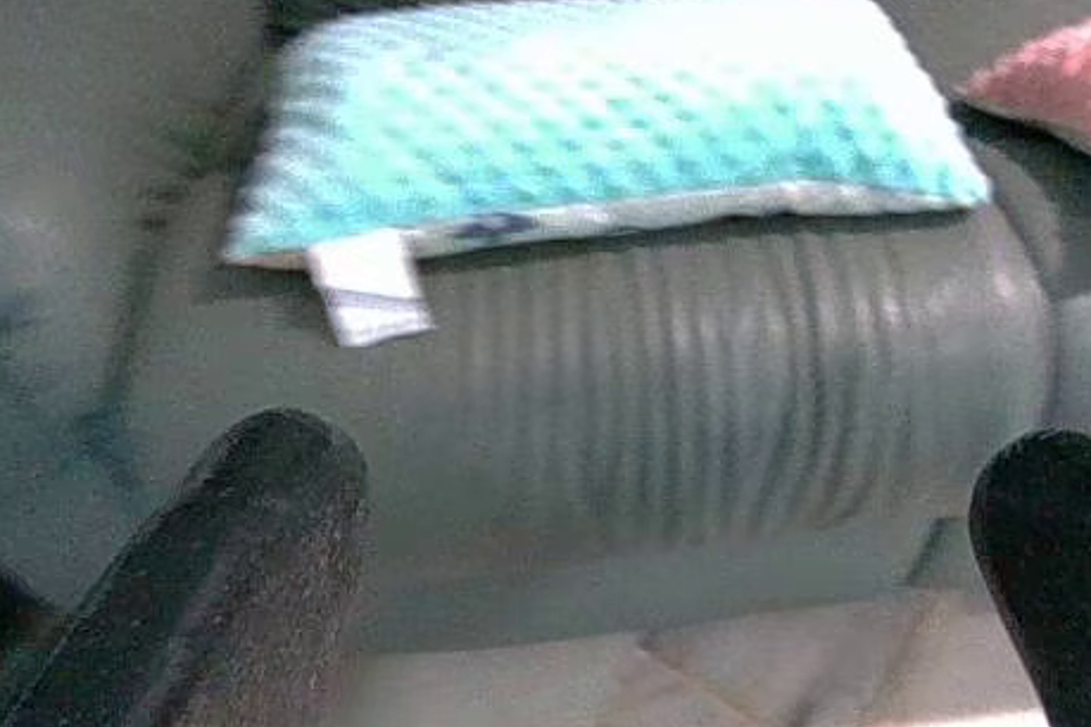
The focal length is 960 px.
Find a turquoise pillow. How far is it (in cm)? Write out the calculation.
Location: (595, 108)
Opposite edges: (236, 209), (912, 55)
Apparent span = √((912 − 236)² + (209 − 55)²) = 693 px
Real span ≈ 41.6 cm
Distance = focal length × real span ÷ apparent span = 960 × 41.6 ÷ 693 = 57.6 cm
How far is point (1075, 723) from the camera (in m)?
0.083
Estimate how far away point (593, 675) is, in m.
0.875
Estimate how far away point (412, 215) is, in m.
0.526
